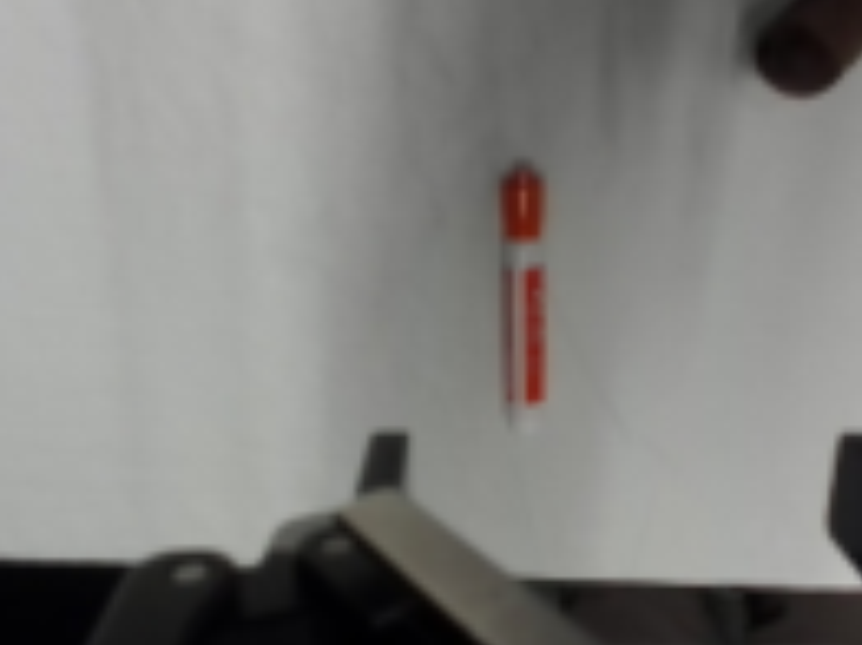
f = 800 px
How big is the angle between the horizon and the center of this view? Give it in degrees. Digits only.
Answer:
70
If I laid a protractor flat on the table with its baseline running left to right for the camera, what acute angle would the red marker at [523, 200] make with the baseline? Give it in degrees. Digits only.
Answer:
87
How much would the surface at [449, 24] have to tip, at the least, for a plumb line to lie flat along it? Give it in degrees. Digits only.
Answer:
90
